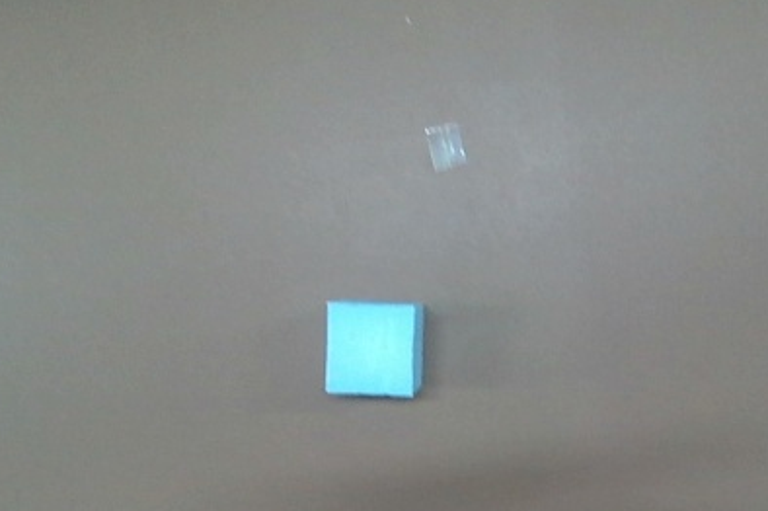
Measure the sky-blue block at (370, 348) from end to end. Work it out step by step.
Real size ≈ 6.4 cm
Edges: (326, 348), (421, 350)
Apparent size = √((421 - 326)² + (350 - 348)²) = 95 px
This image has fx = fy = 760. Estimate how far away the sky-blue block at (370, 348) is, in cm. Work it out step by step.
Distance = focal length × real size / apparent size = 760 × 6.4 / 95 = 51.2 cm
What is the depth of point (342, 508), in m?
0.579
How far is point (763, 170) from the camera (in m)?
0.535
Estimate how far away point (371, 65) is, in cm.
53.6
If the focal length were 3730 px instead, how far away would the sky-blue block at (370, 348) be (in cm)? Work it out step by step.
Distance = focal length × real size / apparent size = 3730 × 6.4 / 95 = 251.3 cm
